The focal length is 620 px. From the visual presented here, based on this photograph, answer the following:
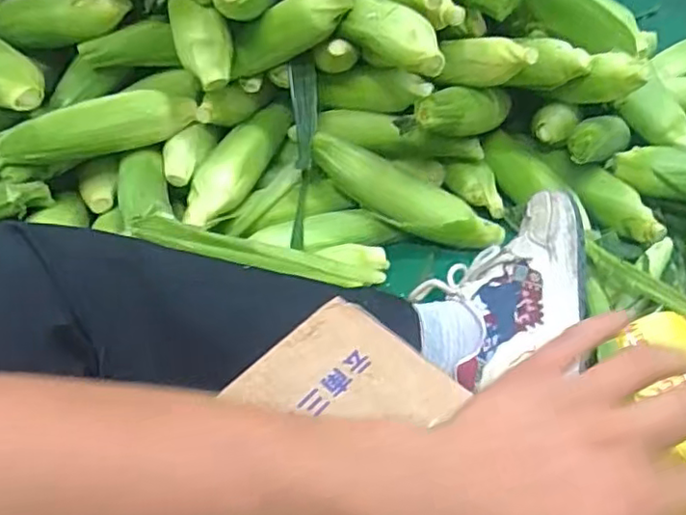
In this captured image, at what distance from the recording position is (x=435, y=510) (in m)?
0.259

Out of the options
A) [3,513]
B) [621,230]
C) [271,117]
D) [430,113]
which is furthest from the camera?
[271,117]

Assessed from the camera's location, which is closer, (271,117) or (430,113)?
(430,113)

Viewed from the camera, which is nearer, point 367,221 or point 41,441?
point 41,441

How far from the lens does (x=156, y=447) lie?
255mm

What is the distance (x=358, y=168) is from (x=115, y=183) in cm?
28.8

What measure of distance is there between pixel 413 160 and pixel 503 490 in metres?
0.551

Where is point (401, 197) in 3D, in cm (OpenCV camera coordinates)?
(6.5, -6.7, 68.5)

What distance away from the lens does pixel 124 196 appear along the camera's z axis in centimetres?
72.5

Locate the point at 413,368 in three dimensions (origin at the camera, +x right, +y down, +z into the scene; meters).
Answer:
(0.048, 0.075, 0.422)

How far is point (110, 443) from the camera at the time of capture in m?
0.252

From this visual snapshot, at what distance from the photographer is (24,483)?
0.789 feet

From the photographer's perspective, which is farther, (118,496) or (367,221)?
(367,221)

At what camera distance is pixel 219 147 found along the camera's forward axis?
28.64 inches

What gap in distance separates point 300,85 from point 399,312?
0.940ft

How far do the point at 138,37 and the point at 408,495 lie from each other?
0.632 metres

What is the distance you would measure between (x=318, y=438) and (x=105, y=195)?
0.542m

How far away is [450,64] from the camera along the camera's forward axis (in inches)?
26.86

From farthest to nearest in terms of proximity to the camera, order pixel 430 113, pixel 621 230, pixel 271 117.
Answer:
pixel 271 117, pixel 621 230, pixel 430 113

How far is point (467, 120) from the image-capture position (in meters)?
0.680

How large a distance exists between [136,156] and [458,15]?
387mm

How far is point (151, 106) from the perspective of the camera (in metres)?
0.707

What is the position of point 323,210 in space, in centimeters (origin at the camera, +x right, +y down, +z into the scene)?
(-2.2, -5.5, 73.6)
